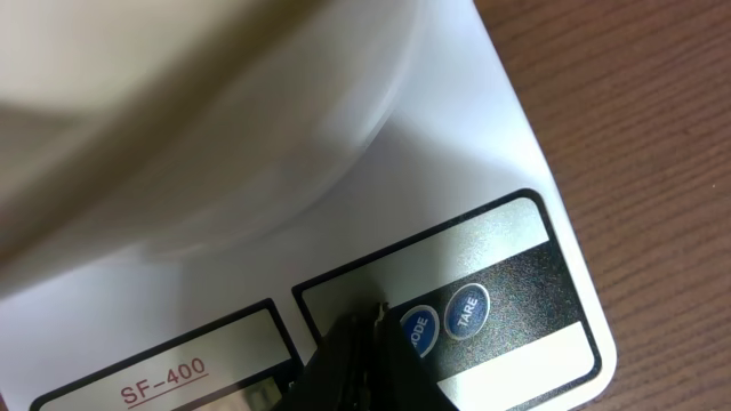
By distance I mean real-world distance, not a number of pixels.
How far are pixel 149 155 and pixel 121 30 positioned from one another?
36mm

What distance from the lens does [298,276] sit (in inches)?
3.72

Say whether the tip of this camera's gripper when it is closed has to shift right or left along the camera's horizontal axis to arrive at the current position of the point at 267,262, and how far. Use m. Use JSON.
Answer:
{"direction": "left", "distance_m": 0.025}

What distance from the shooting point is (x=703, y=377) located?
11.2cm

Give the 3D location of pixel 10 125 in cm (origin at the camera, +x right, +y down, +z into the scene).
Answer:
(-9.5, -2.2, 9.8)

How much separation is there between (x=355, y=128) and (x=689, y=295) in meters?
0.11

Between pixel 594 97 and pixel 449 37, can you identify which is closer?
pixel 449 37

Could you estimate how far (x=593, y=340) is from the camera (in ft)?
0.32

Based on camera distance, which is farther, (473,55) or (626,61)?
(626,61)

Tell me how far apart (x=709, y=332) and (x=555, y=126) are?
0.08m

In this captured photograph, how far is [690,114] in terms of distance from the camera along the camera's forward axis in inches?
4.53

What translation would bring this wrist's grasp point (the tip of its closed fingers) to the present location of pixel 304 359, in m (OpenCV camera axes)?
(-0.016, 0.006, 0.001)

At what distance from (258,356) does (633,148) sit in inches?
4.97

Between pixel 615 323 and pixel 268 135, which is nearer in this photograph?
pixel 268 135

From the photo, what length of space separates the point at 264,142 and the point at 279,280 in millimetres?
35

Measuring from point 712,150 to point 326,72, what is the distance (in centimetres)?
12.1

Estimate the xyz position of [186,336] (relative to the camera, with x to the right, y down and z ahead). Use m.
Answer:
(-0.047, 0.033, 0.094)

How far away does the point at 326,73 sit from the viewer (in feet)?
0.30

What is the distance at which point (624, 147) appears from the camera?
115 millimetres

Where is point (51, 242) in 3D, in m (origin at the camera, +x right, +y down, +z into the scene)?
(-0.083, 0.010, 0.096)

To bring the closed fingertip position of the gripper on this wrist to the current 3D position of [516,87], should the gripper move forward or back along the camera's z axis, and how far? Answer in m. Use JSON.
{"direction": "forward", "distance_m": 0.020}

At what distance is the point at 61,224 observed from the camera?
0.315ft

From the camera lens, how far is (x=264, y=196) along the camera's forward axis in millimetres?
92

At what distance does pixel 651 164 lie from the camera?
115 millimetres

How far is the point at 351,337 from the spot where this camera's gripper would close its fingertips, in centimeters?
1.3
